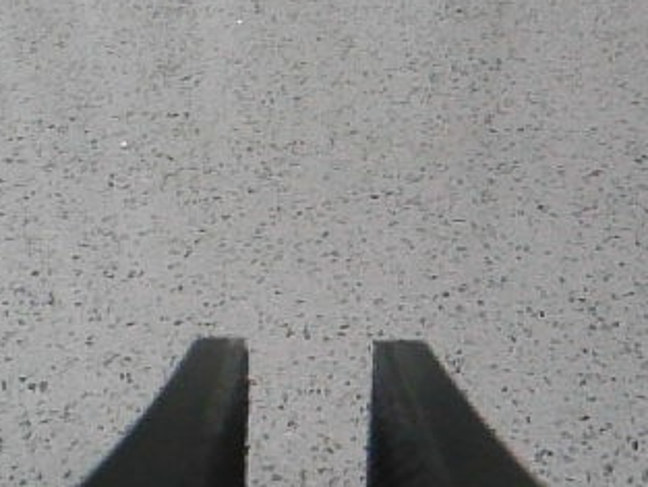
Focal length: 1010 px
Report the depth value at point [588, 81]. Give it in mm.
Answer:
approximately 401 mm
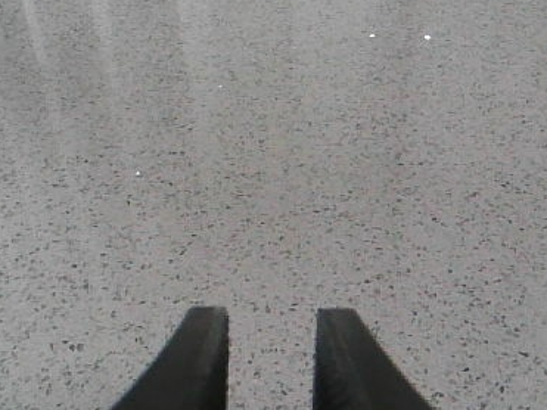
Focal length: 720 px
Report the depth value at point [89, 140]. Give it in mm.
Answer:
approximately 413 mm
